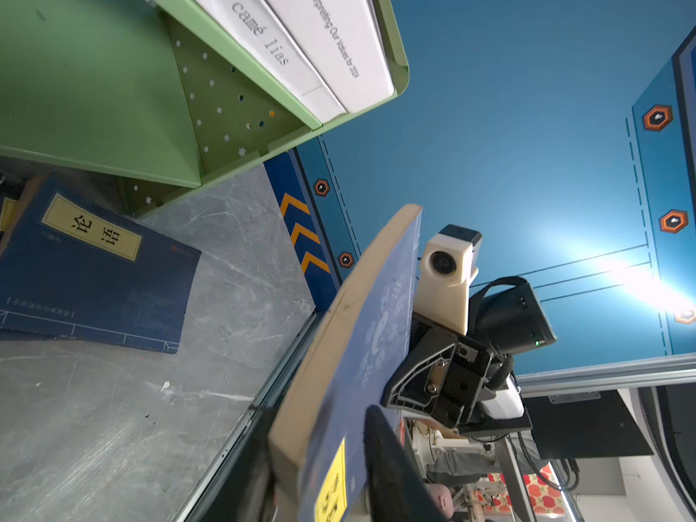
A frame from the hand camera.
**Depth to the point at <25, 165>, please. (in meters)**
0.258

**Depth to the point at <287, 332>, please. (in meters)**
0.637

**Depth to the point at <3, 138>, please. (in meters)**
0.158

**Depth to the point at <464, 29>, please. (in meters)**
0.630

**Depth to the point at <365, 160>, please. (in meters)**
0.740

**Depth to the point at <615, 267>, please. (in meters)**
0.695

